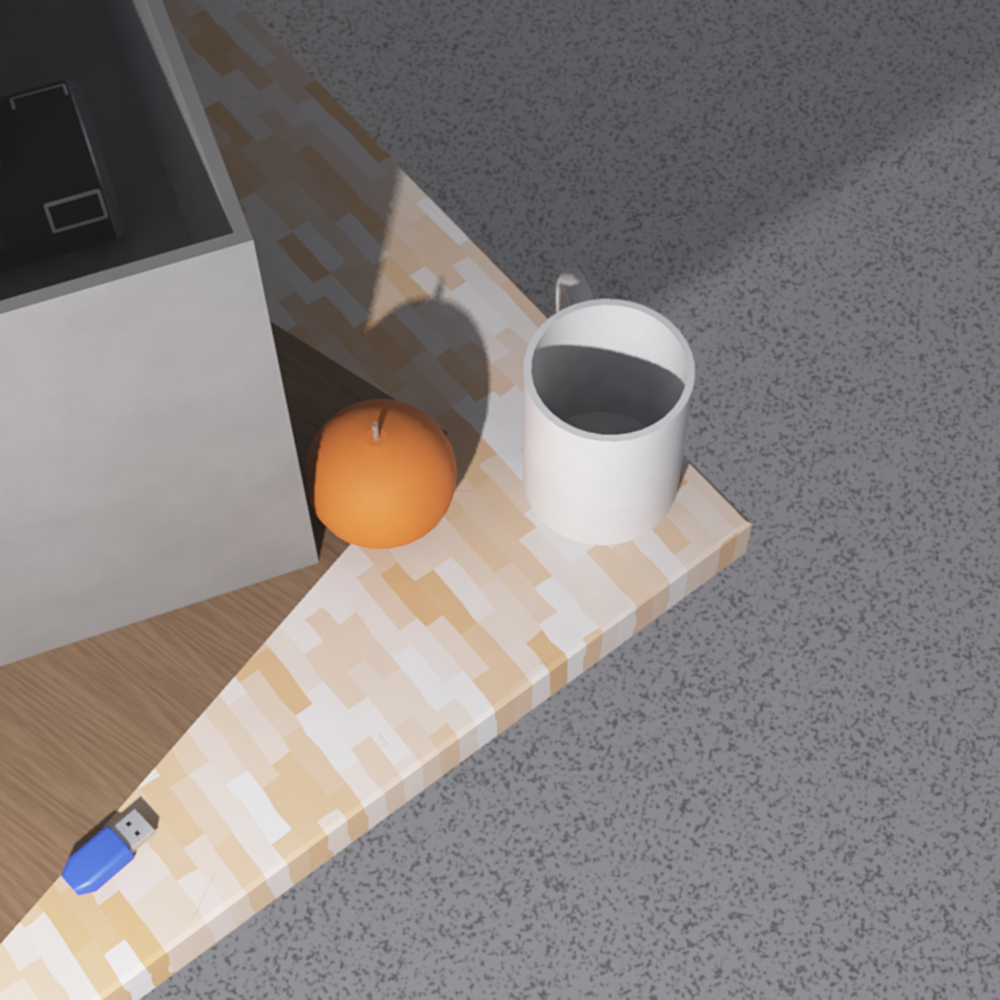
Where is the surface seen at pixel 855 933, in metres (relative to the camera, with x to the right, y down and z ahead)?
(0.307, 0.374, 1.574)

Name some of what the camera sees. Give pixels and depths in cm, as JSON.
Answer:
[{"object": "mug", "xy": [604, 393], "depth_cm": 78.9}]

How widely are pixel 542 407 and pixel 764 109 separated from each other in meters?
1.41

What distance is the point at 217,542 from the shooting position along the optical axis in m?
0.73

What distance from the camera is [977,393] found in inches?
72.70

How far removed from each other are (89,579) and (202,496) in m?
0.06

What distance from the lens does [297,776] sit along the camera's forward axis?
72.3 cm

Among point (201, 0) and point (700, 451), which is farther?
point (700, 451)

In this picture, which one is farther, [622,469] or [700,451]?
[700,451]

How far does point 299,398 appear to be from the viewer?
811 mm

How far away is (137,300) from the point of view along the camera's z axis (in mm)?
583

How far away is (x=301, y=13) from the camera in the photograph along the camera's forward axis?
211.2 cm

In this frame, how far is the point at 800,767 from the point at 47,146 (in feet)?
3.46

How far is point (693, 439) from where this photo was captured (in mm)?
1822

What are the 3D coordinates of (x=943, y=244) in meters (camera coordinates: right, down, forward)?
(0.471, -0.271, 1.940)

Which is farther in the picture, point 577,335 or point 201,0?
point 201,0

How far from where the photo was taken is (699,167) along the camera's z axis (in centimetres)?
199.4

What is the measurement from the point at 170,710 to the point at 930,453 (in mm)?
1219
